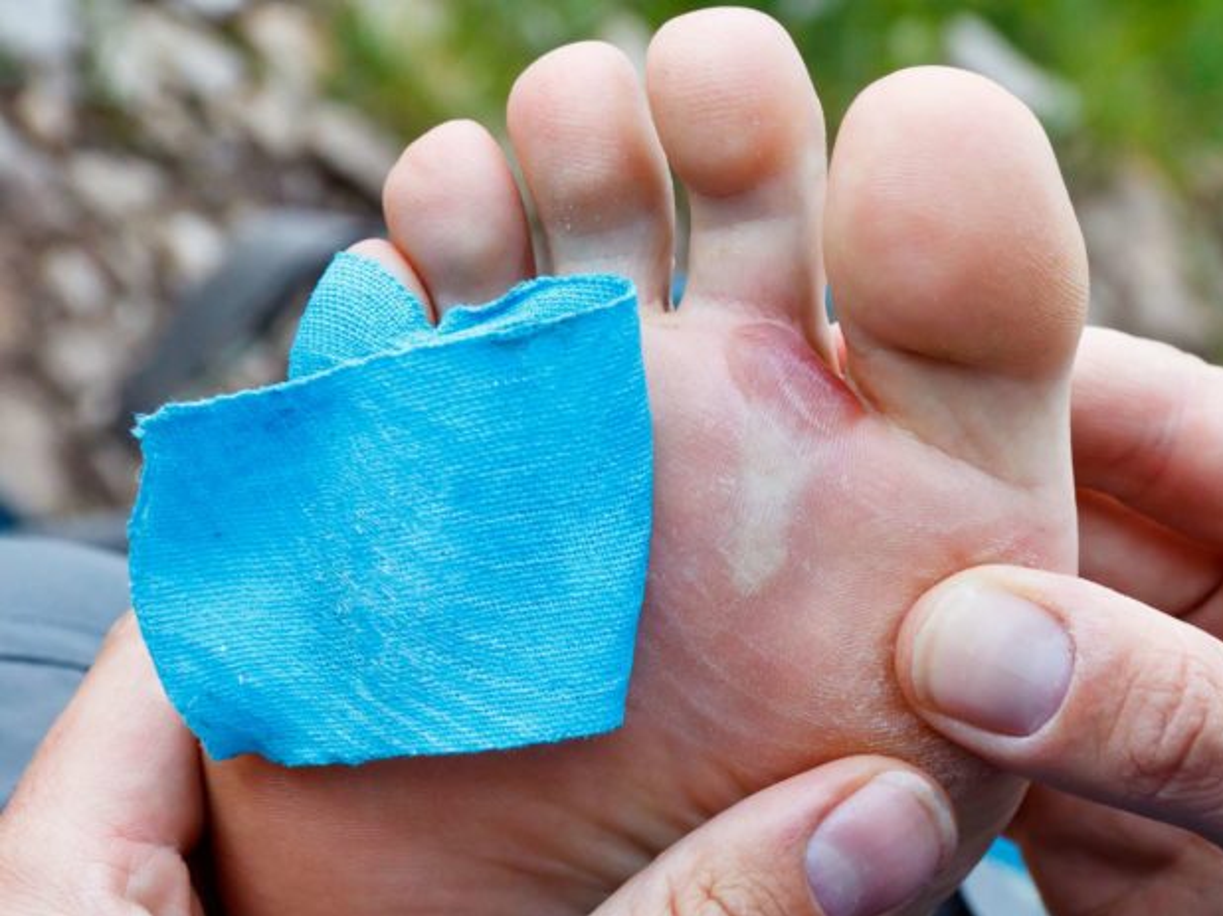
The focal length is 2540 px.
Grasp planning: width of the blue athletic tape @ column 404, row 527?
Answer: approx. 5.0 cm
